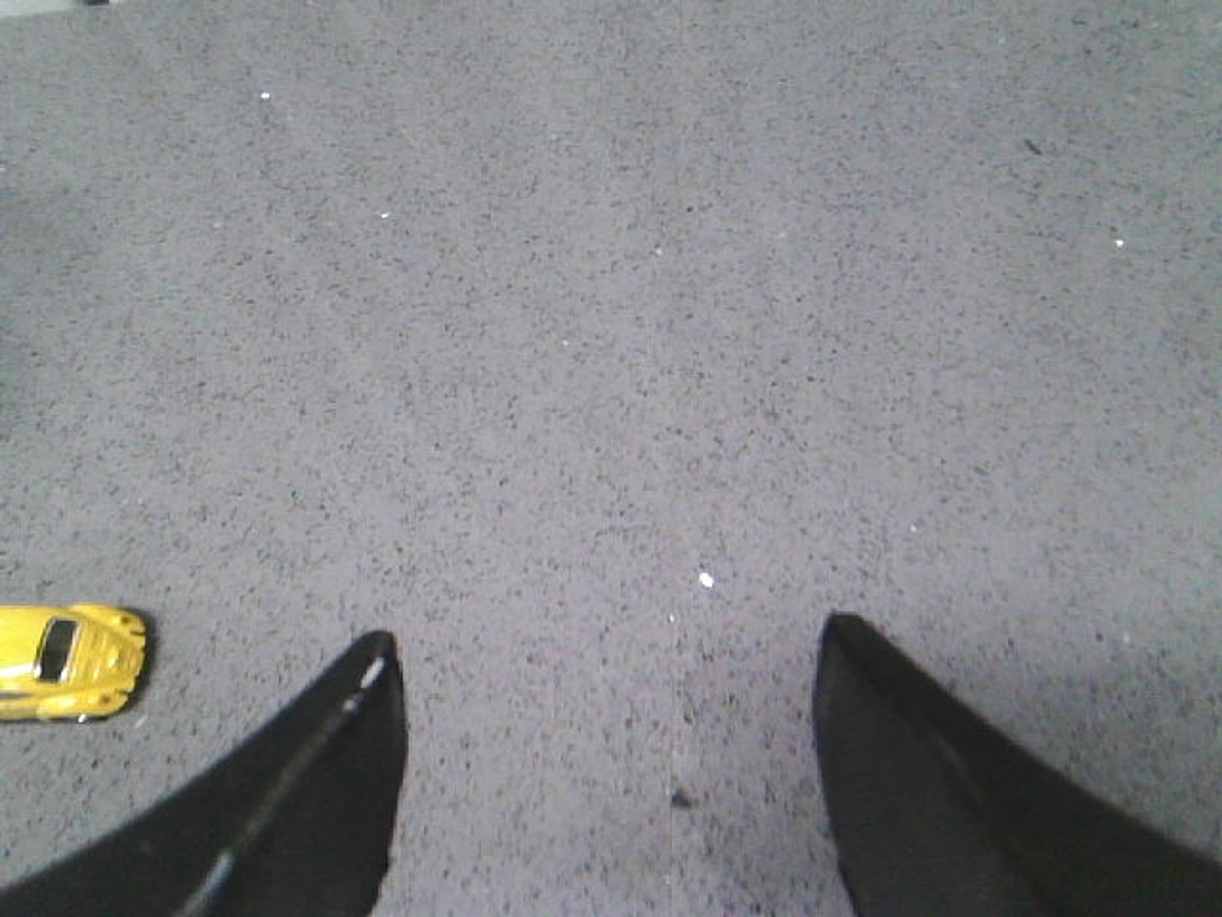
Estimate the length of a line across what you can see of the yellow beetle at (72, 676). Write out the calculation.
Physical size ≈ 4.3 cm
Edge pixels: (72, 606), (72, 717)
Apparent size = 717 − 606 = 111 px
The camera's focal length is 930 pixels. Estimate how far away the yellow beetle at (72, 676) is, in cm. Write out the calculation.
Distance = focal length × physical size / apparent size = 930 × 4.3 / 111 = 36.0 cm
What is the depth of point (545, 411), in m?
0.416
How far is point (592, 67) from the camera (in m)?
0.513
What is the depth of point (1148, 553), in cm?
34.1
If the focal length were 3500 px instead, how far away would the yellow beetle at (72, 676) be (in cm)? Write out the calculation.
Distance = focal length × physical size / apparent size = 3500 × 4.3 / 111 = 135.6 cm
